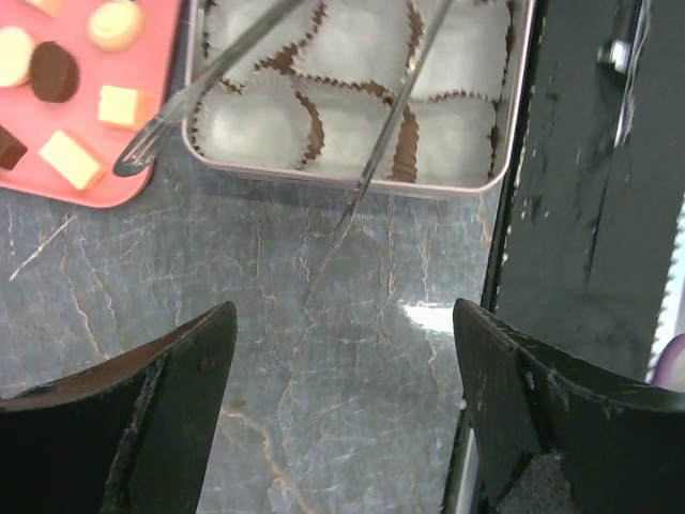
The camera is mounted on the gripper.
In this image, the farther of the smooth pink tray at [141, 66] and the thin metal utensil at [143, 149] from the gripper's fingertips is the smooth pink tray.
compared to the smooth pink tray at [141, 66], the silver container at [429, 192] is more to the right in this shot.
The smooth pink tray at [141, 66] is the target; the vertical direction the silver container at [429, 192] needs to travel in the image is up.
